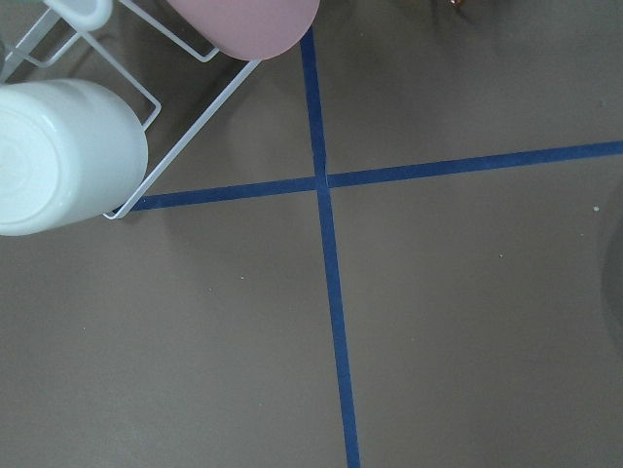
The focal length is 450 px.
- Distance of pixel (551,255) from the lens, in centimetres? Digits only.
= 32.9
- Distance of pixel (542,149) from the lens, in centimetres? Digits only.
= 32.1
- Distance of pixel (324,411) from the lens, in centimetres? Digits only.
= 34.4
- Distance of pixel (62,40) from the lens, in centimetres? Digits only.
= 31.6
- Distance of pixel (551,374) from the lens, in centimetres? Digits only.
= 33.8
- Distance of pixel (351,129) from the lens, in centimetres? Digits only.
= 32.1
